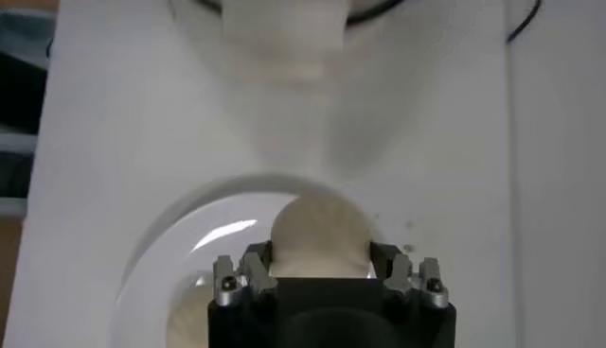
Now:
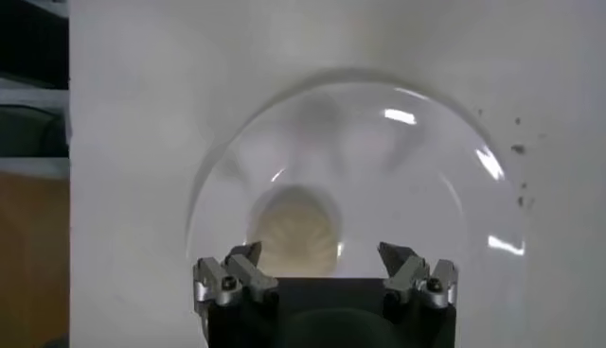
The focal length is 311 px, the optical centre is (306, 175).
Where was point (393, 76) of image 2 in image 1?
[308, 183]
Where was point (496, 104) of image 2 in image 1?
[391, 210]
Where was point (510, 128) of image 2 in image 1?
[402, 230]
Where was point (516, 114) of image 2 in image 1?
[408, 219]
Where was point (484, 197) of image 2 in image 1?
hidden
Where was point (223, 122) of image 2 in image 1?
[165, 213]
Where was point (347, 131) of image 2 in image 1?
[265, 228]
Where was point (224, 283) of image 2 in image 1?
on the gripper
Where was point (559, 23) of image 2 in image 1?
[442, 148]
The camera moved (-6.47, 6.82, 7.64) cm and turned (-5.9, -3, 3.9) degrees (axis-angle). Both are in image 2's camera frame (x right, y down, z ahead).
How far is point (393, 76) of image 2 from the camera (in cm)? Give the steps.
Same point in image 1: (308, 183)
Lens distortion: small
Corrected for the turn = (308, 183) rotated by (5.9, 3, -3.9) degrees = (324, 150)
Disparity in y = 150 − 76 = 74 px
Pixels from centre = 150 − 175 = -25 px
Depth = (focal length × move down − pixels from centre × move ahead) ÷ disparity = (311 × 6.82 − (-25) × 7.64) ÷ 74 = (2121.02 − (-191)) ÷ 74 = 2312.02 ÷ 74 = 31.2 cm
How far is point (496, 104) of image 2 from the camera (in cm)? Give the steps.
Same point in image 1: (391, 210)
Lens distortion: small
Corrected for the turn = (391, 210) rotated by (5.9, 3, -3.9) degrees = (409, 172)
Disparity in x = 409 − 496 = -87 px
Pixels from centre = 409 − 306 = 103 px
Depth = (focal length × move right − pixels from centre × move ahead) ÷ disparity = (311 × (-6.47) − 103 × 7.64) ÷ (-87) = (-2012.17 − 786.92) ÷ (-87) = -2799.09 ÷ (-87) = 32.2 cm
